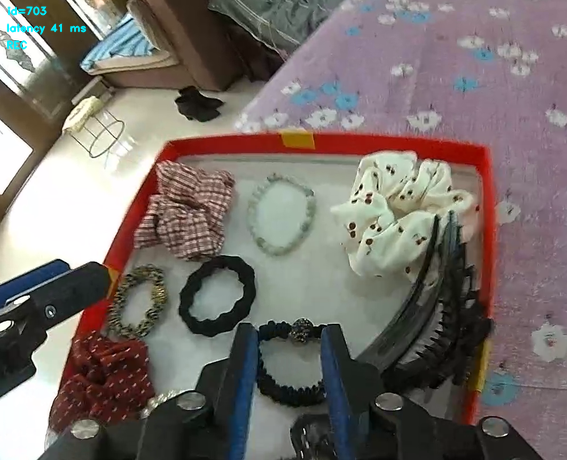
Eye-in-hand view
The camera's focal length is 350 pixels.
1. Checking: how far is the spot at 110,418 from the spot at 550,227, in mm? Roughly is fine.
Around 308 mm, point to point.
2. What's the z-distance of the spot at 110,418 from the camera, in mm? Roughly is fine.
The camera is 181 mm from the spot at 110,418.
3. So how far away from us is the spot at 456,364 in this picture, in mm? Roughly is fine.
Its depth is about 141 mm.
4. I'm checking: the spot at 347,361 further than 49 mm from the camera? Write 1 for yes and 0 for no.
1
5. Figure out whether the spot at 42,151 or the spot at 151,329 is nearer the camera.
The nearer one is the spot at 151,329.
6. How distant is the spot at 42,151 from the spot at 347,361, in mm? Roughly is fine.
About 3562 mm, straight-line.
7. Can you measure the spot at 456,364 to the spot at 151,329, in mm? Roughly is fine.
Close to 203 mm.
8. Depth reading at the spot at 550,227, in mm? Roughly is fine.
The spot at 550,227 sits about 181 mm away.
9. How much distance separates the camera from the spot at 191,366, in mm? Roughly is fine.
About 215 mm.
